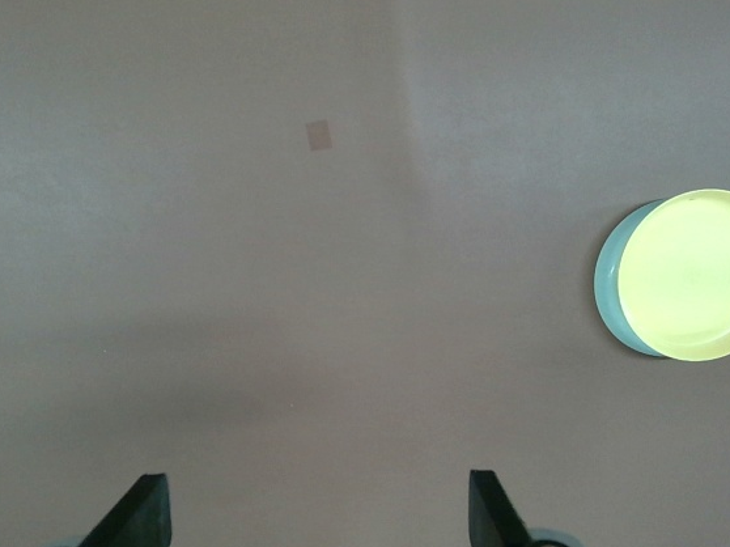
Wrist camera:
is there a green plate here yep
